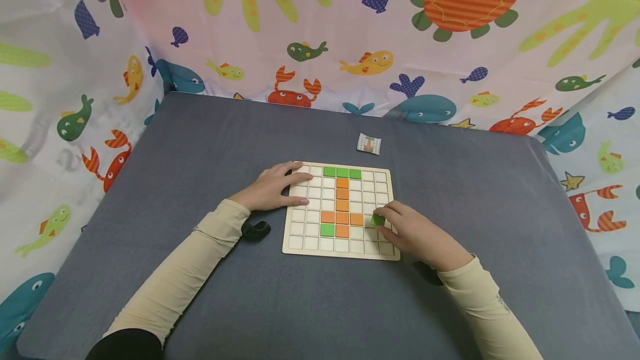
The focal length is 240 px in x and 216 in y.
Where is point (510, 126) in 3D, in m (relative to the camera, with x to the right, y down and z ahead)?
(0.514, -0.160, 0.649)

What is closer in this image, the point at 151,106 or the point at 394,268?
the point at 394,268

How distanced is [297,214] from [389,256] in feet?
0.639

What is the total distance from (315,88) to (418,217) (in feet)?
1.345

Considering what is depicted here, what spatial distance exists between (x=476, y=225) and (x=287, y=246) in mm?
397

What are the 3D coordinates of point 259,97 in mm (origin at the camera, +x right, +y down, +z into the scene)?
(-154, -237, 629)

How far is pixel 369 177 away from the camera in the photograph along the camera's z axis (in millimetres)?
542

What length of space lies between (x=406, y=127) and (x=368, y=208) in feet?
0.968

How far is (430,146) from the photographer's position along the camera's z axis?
61.2 centimetres

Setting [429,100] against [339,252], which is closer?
[339,252]

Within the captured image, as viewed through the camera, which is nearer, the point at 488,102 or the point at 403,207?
the point at 403,207

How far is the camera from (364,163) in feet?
1.847

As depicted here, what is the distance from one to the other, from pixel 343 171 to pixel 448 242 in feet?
0.858

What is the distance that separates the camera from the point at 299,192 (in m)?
0.504

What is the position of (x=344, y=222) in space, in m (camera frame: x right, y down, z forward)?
(0.051, 0.093, 0.480)

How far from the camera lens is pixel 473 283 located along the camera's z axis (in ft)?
1.066

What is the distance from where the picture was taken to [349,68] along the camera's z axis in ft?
1.767

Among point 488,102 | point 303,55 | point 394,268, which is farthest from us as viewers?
point 488,102

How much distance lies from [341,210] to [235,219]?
20.5 centimetres

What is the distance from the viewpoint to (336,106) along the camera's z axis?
0.636 m

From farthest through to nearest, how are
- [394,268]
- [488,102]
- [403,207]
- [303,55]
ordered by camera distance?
[488,102]
[303,55]
[394,268]
[403,207]

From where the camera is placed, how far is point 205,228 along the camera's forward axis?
14.90 inches

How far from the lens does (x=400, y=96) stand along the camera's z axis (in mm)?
594
